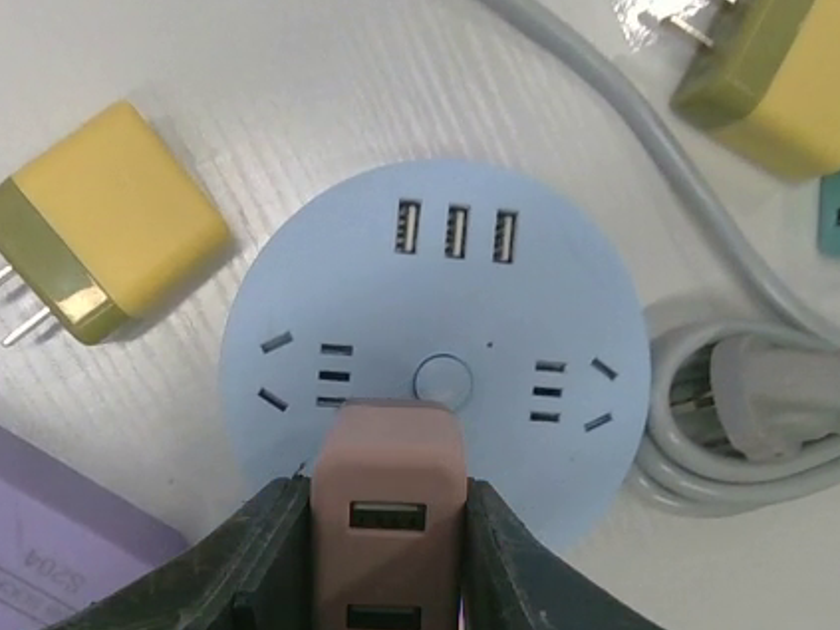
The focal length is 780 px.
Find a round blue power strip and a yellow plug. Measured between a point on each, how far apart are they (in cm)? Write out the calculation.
Round blue power strip: at (451, 283), depth ≈ 18.6 cm
Yellow plug: at (104, 223), depth ≈ 17.6 cm
Gap across the image ≈ 8.0 cm
Depth gap = 18.6 - 17.6 = 1.0 cm
Distance = √(gap across the image² + depth gap²) = √(8.0² + 1.0²) = 8.1 cm
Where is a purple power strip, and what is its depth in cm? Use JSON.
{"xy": [18, 541], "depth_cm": 17.8}
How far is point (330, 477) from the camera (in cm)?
12.4
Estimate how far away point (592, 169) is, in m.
0.216
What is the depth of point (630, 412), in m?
0.196
